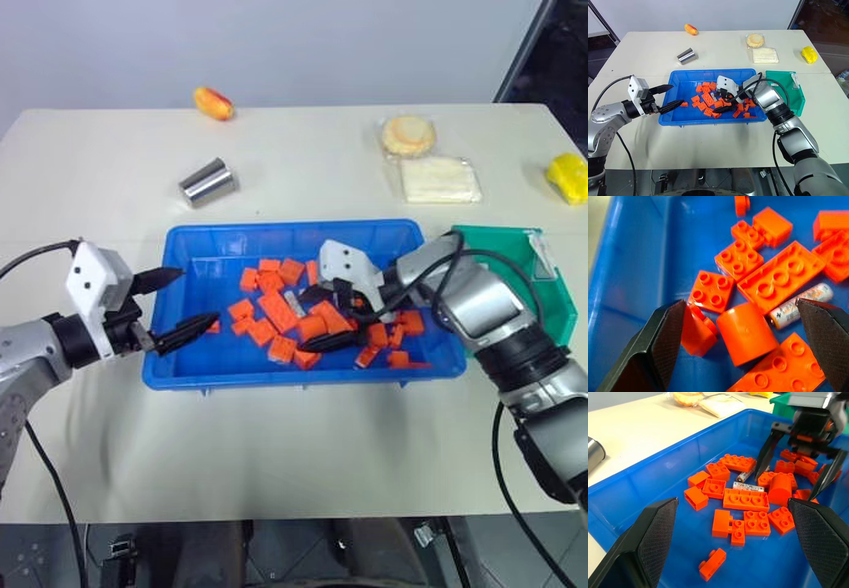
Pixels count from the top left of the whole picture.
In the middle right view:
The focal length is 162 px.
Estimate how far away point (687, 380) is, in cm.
11.2
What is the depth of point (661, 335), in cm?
6.6
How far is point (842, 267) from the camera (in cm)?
12.1
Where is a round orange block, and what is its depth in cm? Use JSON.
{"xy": [747, 333], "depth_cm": 9.5}
